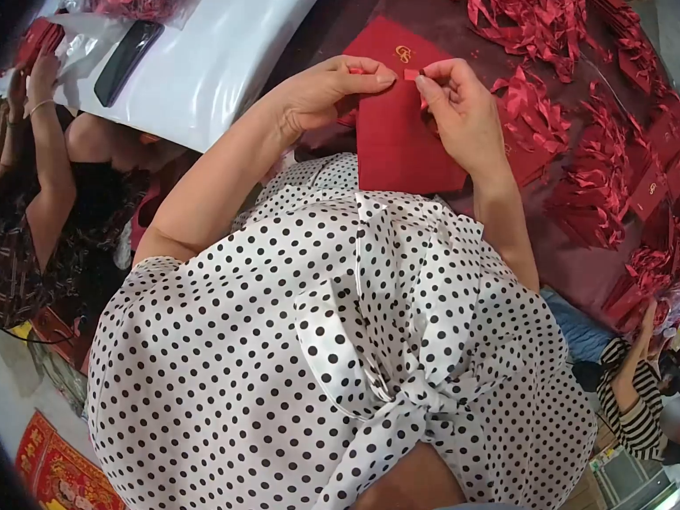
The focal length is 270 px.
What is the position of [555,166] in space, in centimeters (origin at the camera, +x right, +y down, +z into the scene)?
(41.4, -17.7, 38.1)

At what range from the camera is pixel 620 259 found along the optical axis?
0.44m

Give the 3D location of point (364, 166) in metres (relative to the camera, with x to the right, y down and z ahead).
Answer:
(0.024, -0.093, 0.272)

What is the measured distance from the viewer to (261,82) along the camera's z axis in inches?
11.98

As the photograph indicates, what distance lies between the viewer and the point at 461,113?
0.20 m

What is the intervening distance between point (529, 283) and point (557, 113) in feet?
1.10

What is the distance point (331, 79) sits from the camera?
20.1 cm

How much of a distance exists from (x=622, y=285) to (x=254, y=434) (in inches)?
38.04

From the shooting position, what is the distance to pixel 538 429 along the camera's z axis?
130 mm

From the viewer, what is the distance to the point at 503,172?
0.20 metres

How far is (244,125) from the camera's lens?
22.1 cm

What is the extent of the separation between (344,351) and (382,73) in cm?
24.1

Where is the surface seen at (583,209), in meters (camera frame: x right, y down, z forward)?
(0.427, -0.082, 0.327)

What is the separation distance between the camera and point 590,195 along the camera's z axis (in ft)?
1.00

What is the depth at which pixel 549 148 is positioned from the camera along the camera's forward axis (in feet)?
1.01
